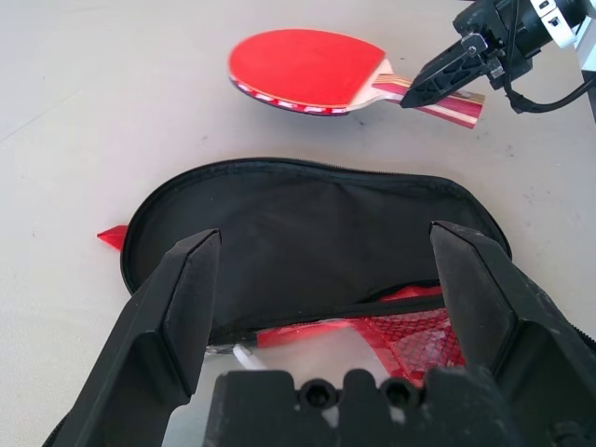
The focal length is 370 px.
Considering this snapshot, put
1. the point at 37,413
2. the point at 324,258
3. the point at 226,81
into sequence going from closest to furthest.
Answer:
the point at 37,413 < the point at 324,258 < the point at 226,81

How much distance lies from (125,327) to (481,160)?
1.213 ft

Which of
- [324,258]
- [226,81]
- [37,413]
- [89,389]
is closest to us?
[89,389]

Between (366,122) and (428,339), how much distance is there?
0.265 metres

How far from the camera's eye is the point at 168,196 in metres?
0.319

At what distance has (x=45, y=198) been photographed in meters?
0.321

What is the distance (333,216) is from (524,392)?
9.27 inches

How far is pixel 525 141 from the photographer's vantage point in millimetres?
386

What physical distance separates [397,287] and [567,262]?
135mm

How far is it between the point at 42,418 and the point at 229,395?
0.667 ft

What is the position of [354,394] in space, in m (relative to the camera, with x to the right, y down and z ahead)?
(0.009, 0.028, 0.061)

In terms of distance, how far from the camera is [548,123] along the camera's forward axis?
1.342ft

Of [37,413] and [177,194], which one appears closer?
[37,413]

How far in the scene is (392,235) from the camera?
29.1 centimetres

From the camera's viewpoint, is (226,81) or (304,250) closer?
(304,250)

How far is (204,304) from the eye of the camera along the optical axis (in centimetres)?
10.5

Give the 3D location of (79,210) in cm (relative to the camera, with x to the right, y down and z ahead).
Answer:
(-18.6, -1.2, 31.2)

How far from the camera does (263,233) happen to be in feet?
0.970

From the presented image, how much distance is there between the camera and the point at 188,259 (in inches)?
3.97

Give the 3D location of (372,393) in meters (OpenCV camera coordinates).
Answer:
(0.012, 0.028, 0.061)

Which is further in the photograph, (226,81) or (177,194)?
(226,81)

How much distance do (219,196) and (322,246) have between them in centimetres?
10.4

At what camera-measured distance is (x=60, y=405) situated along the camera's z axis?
8.05 inches
